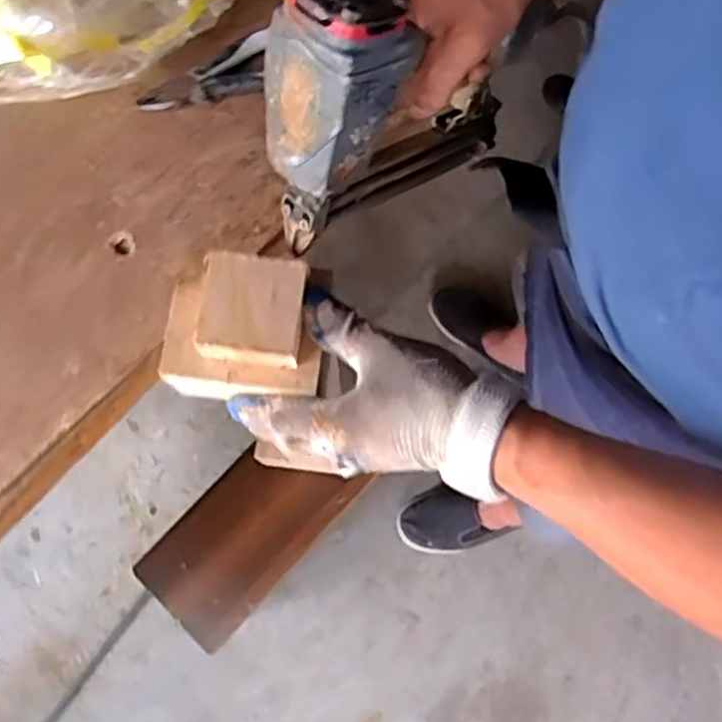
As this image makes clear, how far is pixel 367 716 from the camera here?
124.8 cm

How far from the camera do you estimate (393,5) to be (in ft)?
1.11

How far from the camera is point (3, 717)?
1.24 meters

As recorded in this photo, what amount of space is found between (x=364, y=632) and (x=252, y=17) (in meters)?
1.00

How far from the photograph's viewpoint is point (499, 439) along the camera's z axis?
0.40m

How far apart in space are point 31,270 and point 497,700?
102.1cm

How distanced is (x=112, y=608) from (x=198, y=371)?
0.97 meters

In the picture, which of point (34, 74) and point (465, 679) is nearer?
point (34, 74)

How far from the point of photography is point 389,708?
1246 mm

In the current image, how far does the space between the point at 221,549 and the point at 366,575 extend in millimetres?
321

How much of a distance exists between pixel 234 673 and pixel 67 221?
2.931 ft

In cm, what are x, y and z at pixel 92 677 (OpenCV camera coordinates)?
(-44.8, 52.6, 125.4)

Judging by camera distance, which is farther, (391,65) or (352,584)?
(352,584)

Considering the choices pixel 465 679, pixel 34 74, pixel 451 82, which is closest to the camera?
pixel 451 82

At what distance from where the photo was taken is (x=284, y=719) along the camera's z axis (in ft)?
4.11

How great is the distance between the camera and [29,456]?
0.61m

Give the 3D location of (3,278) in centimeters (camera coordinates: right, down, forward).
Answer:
(-32.3, -7.6, 65.5)

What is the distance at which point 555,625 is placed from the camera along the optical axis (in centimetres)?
128.7

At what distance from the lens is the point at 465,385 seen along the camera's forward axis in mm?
420

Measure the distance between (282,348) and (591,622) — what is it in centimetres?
106.9

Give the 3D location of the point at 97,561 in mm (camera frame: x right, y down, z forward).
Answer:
(-453, 342, 1276)

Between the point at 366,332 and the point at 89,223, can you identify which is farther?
the point at 89,223

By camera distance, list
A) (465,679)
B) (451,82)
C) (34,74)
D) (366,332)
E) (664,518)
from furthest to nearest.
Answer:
(465,679) → (34,74) → (366,332) → (451,82) → (664,518)
